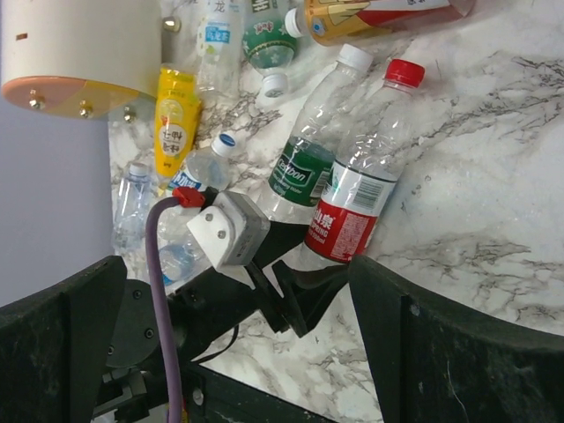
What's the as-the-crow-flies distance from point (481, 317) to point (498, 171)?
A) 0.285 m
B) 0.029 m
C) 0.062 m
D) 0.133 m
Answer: A
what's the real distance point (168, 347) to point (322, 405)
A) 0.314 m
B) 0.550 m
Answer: A
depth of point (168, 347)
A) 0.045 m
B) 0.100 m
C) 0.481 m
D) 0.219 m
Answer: D
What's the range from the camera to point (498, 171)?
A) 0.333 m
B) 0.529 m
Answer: A
